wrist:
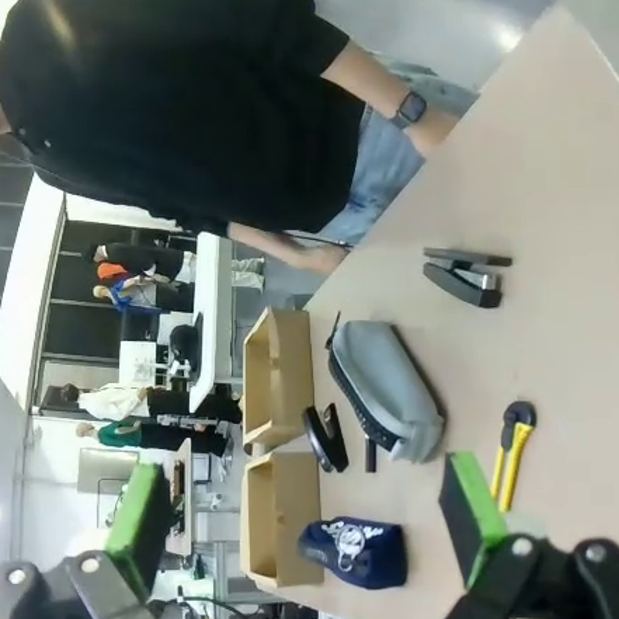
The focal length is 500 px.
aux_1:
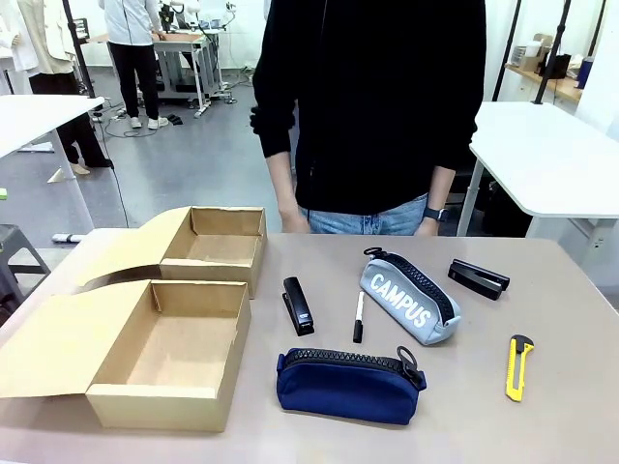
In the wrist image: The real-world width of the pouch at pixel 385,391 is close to 9.6 cm.
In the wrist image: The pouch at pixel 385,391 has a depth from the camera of 56.9 cm.
